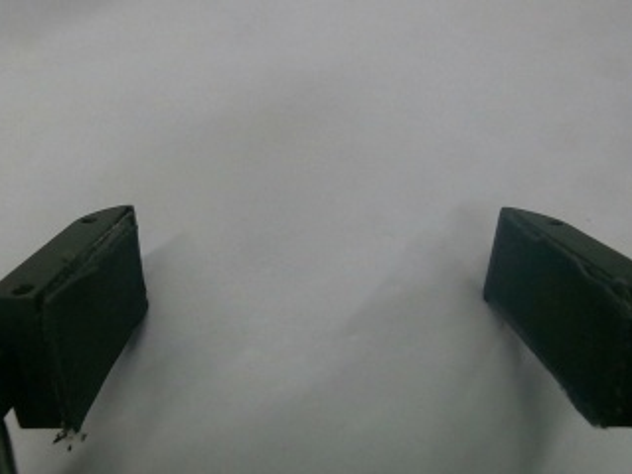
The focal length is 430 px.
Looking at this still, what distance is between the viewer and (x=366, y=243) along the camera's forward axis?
0.358 feet

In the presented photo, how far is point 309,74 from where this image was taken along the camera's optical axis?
0.132 m

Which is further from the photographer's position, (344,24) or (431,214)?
(344,24)

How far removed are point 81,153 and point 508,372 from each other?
12.1 cm

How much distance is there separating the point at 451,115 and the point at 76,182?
0.108 metres

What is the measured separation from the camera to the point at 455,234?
0.369ft

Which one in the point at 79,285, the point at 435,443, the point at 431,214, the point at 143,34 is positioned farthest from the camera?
the point at 143,34

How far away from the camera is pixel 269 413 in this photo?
9.1cm

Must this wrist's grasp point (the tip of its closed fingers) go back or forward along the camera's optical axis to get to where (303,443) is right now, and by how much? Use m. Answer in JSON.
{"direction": "back", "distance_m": 0.023}

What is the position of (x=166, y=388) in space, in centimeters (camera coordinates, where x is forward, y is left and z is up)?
(9.1, 3.2, -3.3)

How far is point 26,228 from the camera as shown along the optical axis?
104mm

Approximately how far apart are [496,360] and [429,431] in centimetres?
2.3

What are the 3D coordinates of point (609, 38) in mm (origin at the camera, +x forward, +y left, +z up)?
(147, -97, 66)

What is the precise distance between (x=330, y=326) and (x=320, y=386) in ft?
0.044

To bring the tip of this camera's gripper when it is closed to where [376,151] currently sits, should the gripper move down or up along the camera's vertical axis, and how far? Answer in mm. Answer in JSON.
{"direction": "up", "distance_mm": 26}

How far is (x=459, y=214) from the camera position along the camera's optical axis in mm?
115

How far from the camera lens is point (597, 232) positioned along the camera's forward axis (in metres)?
0.116

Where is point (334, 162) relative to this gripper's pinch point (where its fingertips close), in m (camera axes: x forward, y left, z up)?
(0.007, -0.002, 0.022)

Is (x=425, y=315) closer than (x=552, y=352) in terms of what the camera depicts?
No

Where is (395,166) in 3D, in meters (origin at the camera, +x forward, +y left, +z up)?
(0.120, -0.022, 0.019)

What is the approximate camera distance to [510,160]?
124 millimetres

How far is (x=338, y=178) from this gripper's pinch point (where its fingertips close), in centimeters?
1.9

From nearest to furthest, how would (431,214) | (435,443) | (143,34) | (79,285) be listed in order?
(79,285) → (435,443) → (431,214) → (143,34)

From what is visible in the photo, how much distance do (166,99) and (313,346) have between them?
0.083m

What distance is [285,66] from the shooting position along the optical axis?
0.133 meters

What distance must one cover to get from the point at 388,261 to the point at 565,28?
4.27 inches

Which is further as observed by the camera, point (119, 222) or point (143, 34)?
point (143, 34)
